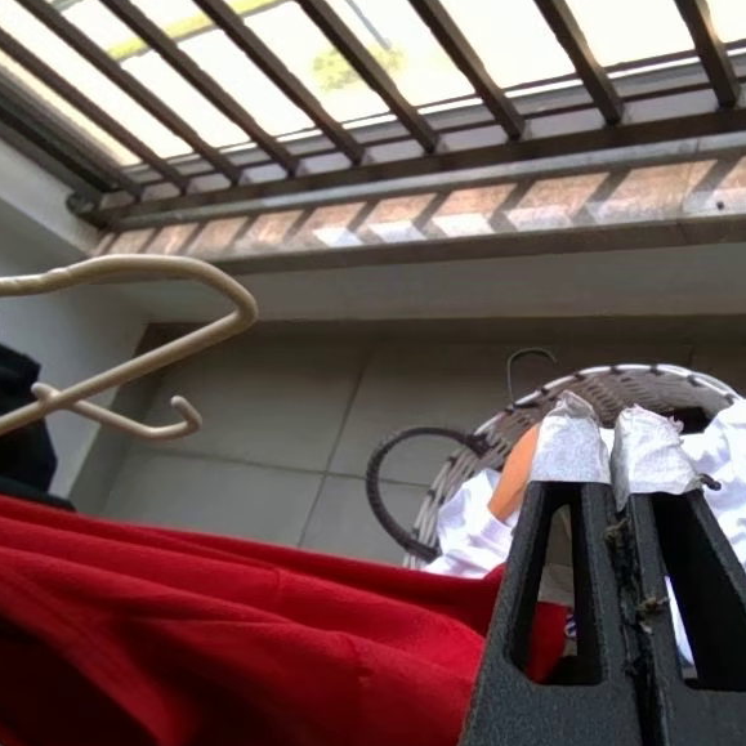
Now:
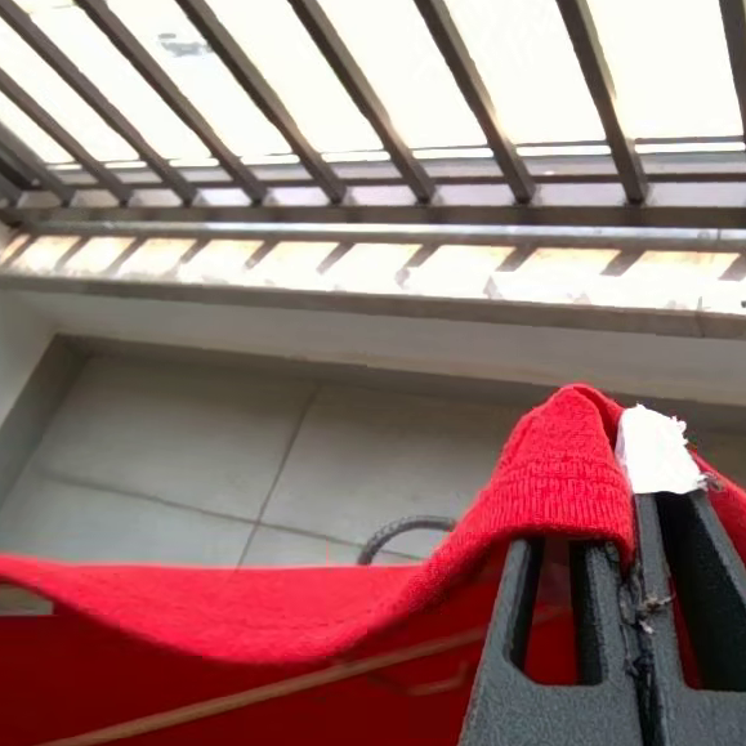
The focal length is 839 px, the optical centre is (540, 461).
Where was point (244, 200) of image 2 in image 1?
[281, 174]
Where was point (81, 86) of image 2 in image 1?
[134, 89]
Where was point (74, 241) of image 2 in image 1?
[150, 233]
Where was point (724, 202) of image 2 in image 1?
[693, 111]
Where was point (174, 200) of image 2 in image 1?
[224, 183]
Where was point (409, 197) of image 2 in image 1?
[417, 150]
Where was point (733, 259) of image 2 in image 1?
[711, 166]
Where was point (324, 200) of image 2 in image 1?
[347, 163]
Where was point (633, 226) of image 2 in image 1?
[617, 147]
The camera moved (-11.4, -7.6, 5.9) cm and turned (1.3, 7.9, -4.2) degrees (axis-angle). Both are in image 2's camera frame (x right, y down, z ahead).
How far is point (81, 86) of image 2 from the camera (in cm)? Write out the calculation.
Same point in image 1: (134, 89)
Lens distortion: small
With the camera's turn undone = (134, 89) rotated by (-1.3, -7.9, 4.2) degrees = (16, 48)
Disparity in x = 16 - 81 = -65 px
Pixels from centre = 16 - 540 = -524 px
Depth = (focal length · move right - pixels from centre · move ahead) / disparity = (839 · (-11.4) - (-524) · 5.9) / (-65) = (-9564.6 - (-3091.6)) / (-65) = -6473 / (-65) = 99.6 cm
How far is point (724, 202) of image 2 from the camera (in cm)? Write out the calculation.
Same point in image 1: (693, 111)
Lens distortion: small
With the camera's turn undone = (693, 111) rotated by (-1.3, -7.9, 4.2) degrees = (599, 147)
Disparity in x = 599 - 724 = -125 px
Pixels from centre = 599 - 540 = 59 px
Depth = (focal length · move right - pixels from centre · move ahead) / disparity = (839 · (-11.4) - 59 · 5.9) / (-125) = (-9564.6 - 348.1) / (-125) = -9912.7 / (-125) = 79.3 cm
